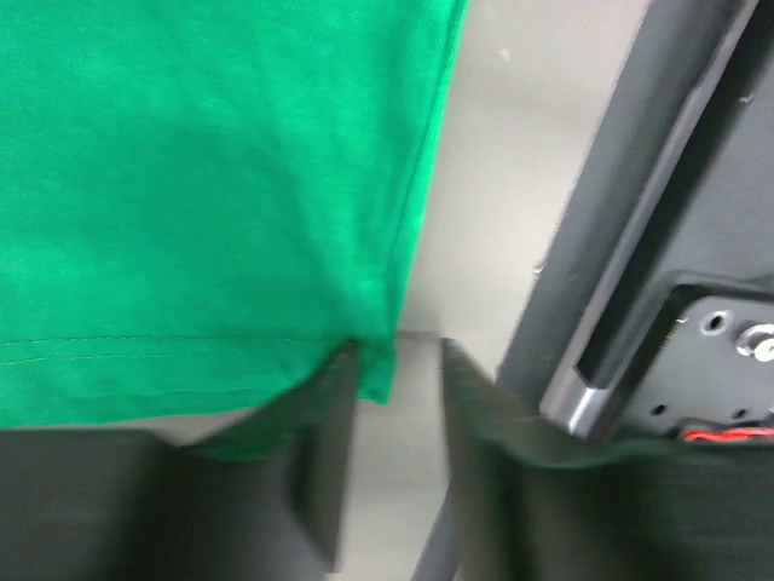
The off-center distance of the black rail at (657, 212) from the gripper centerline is 8.7 centimeters to the right.
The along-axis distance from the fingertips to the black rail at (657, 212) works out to 4.1 centimeters.
